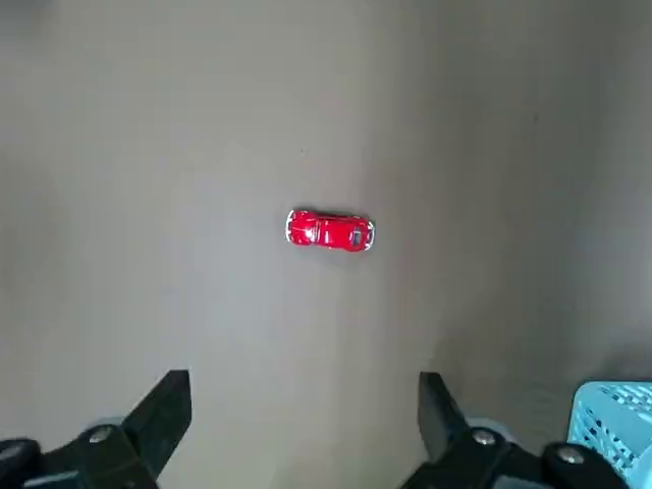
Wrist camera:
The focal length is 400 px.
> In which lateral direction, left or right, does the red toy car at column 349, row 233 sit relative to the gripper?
right
